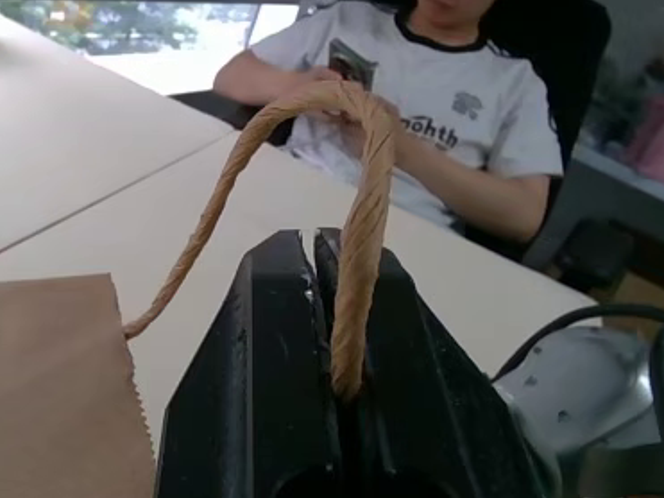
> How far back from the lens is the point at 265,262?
81 millimeters
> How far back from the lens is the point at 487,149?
1144 millimeters
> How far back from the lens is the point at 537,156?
1134 millimeters
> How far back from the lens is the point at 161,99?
720 millimeters
